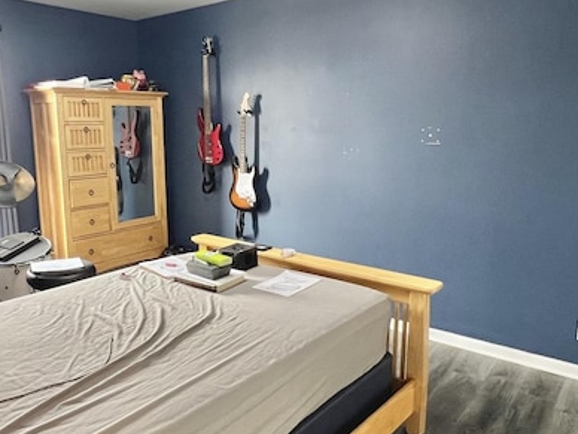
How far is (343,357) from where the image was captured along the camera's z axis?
1.83 m

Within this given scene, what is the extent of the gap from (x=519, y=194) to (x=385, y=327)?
1.37 meters

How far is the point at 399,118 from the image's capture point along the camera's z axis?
10.8ft

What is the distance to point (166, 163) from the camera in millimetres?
4769

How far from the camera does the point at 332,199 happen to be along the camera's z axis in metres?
3.70

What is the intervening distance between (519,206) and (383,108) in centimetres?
105

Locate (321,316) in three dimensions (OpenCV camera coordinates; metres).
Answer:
(0.12, 0.38, 1.89)

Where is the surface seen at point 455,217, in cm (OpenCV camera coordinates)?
(104, 0, 318)

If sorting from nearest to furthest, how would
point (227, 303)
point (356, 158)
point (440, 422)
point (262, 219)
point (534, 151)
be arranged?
point (227, 303) → point (440, 422) → point (534, 151) → point (356, 158) → point (262, 219)

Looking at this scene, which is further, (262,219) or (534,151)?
(262,219)

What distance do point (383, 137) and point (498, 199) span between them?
2.73ft

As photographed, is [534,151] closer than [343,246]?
Yes

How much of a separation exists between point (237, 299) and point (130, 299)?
1.53 ft

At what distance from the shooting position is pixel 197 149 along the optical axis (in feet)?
14.9

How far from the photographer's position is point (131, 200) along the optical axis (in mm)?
4367

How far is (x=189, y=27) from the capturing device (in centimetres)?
432

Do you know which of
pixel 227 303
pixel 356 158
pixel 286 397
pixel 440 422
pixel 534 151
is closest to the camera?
pixel 286 397

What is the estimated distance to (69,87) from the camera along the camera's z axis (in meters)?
3.72

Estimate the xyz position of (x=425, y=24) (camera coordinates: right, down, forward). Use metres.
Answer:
(0.85, -1.21, 3.12)

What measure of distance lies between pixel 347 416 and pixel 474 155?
1.86 metres

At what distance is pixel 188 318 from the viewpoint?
189cm

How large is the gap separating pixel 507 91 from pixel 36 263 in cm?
296

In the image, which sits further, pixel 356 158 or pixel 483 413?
pixel 356 158
